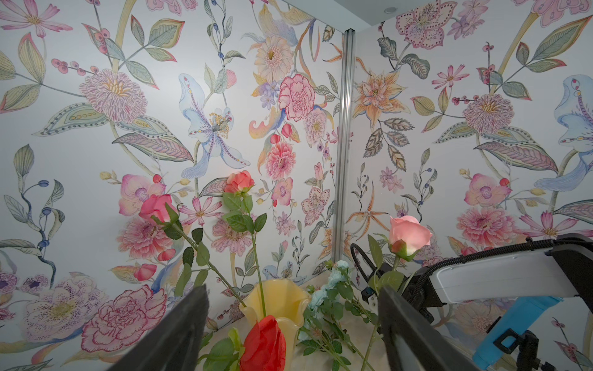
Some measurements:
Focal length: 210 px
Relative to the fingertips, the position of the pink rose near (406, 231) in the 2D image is higher.
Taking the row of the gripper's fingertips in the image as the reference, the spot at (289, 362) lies below it.
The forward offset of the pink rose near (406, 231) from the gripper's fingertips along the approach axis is 7.0 in.
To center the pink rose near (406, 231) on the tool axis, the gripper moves 6.5 in right and 4.4 in down.
